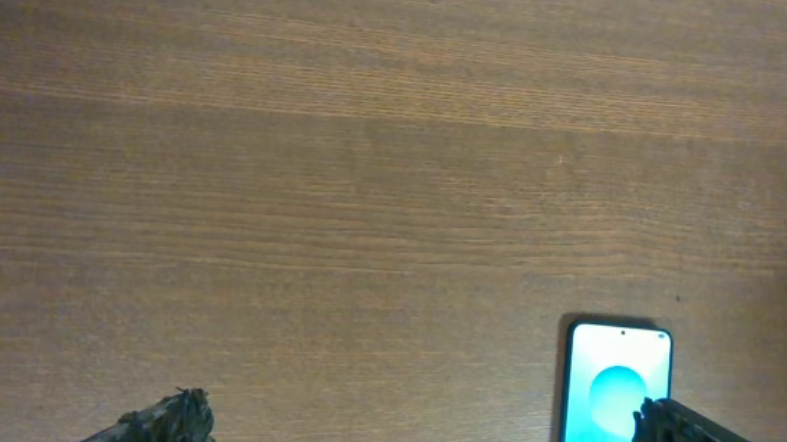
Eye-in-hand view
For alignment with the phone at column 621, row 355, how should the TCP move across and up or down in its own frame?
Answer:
right 5.2 in / down 5.2 in
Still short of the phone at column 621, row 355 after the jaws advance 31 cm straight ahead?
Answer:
no
